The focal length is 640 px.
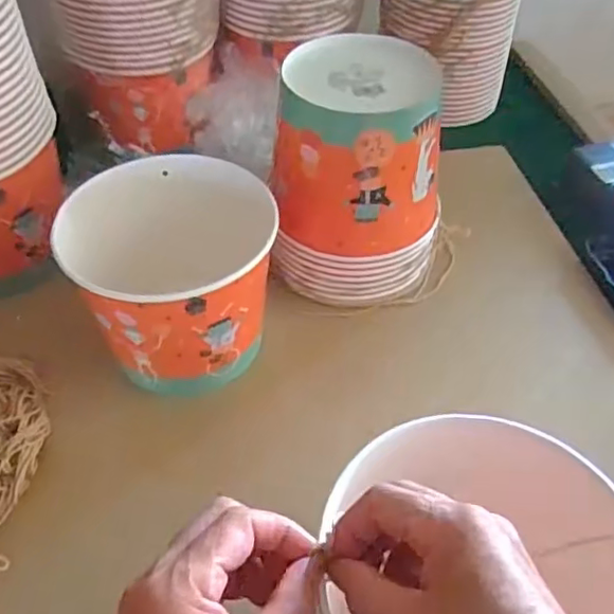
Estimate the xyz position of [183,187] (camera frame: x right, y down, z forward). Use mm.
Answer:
(-95, -92, 493)

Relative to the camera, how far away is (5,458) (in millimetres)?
452

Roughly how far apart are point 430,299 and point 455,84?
1.064 ft

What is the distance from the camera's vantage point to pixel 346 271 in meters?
0.574

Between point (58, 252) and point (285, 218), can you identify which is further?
point (285, 218)

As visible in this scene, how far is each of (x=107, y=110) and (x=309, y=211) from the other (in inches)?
10.52

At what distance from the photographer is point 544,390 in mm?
543

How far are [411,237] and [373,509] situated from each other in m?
0.319

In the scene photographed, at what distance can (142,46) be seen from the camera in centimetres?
62.6

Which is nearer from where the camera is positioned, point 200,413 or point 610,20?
point 200,413

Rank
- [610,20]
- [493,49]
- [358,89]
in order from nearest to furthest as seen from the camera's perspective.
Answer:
1. [358,89]
2. [493,49]
3. [610,20]

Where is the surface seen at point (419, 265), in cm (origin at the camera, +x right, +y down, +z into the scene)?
(10.5, -3.9, 59.2)

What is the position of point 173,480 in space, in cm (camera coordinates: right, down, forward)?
(-10.7, 13.9, 51.1)

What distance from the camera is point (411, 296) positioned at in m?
0.600

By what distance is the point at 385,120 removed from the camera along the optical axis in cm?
49.9

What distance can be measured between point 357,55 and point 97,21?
0.258 m

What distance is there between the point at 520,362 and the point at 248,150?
1.218 feet

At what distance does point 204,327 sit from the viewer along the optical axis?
0.459 m

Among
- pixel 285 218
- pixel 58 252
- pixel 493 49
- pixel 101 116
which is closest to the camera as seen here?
pixel 58 252

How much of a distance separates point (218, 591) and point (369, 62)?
1.406 feet

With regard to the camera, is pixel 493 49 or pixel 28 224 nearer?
pixel 28 224

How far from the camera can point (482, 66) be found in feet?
2.591

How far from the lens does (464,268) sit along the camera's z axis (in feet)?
2.057
